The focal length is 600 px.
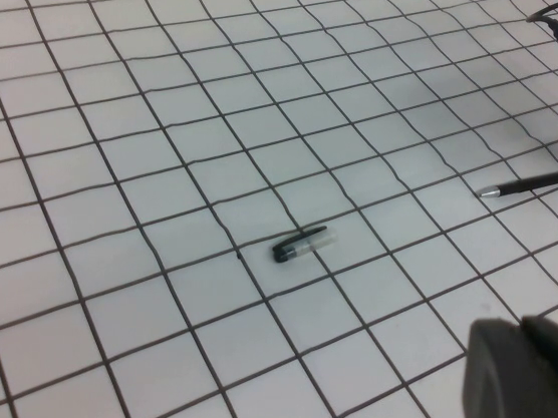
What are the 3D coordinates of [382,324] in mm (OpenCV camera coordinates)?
(66, 74, 389)

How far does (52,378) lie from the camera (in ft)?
1.08

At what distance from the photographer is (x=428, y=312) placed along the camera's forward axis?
15.87 inches

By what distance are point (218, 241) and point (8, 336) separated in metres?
0.14

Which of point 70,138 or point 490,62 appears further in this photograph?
point 490,62

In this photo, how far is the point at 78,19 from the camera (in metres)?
0.54

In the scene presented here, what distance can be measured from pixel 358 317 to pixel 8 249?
0.730 ft

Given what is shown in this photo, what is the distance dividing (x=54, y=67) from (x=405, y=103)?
1.002ft

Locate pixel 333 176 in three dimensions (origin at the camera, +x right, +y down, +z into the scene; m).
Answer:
(0.043, -0.025, 0.472)

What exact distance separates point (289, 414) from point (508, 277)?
0.20 metres

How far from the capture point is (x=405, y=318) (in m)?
0.40

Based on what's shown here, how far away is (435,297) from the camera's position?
16.26 inches

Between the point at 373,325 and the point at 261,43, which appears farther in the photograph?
the point at 261,43

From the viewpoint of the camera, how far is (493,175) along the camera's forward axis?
0.51 m

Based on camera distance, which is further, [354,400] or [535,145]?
[535,145]

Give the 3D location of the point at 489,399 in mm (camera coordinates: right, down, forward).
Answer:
(33, 30, 96)

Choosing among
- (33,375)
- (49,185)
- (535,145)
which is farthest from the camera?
(535,145)

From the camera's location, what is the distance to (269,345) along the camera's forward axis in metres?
0.36

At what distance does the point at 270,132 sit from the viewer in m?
0.49

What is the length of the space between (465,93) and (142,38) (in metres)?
0.31

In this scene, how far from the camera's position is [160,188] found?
17.06 inches

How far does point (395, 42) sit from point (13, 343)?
0.46 m

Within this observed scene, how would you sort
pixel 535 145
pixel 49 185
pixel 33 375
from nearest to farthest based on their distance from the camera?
pixel 33 375 → pixel 49 185 → pixel 535 145
